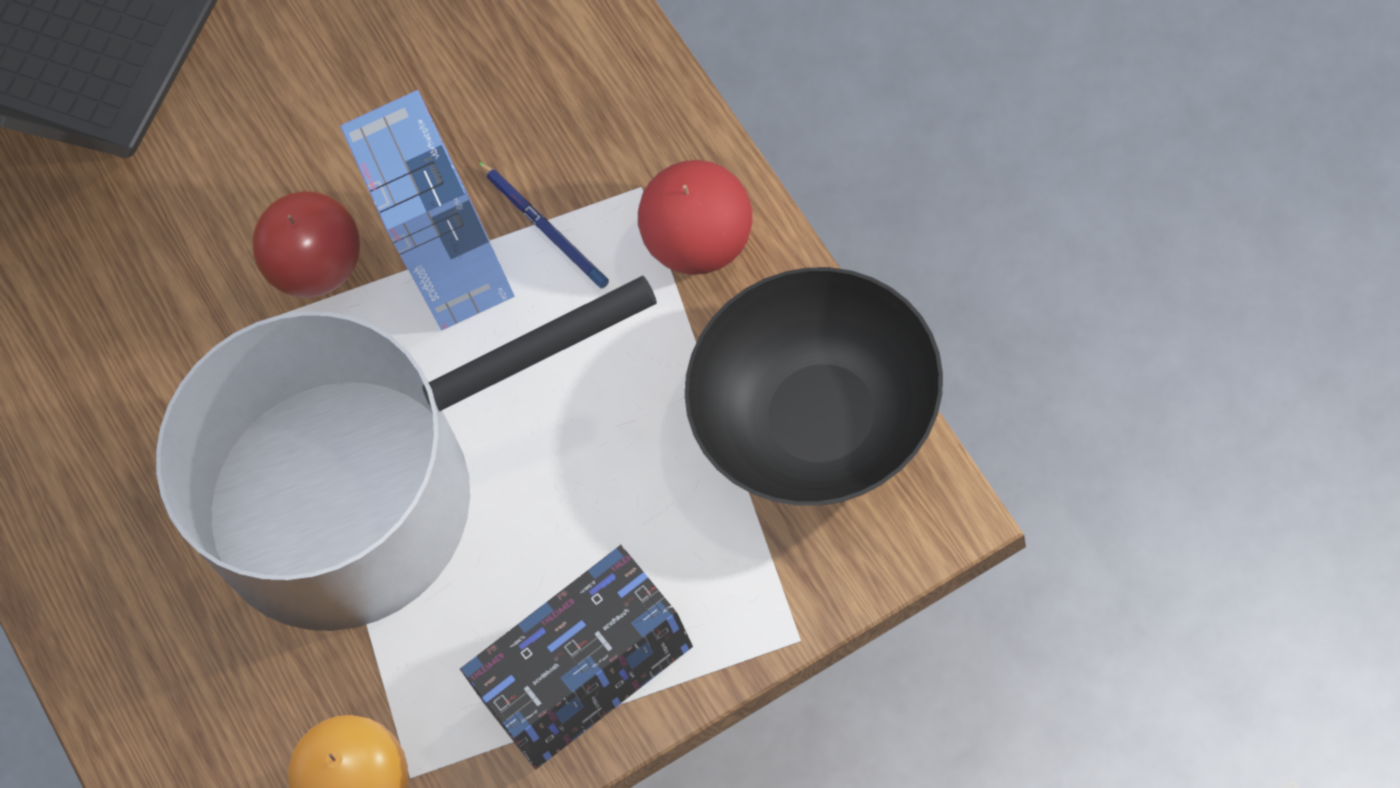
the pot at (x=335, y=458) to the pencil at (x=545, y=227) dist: 0.8 ft
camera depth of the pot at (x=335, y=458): 7.3 ft
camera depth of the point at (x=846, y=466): 7.1 ft
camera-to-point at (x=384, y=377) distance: 7.3 ft
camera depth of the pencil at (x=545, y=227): 7.4 ft
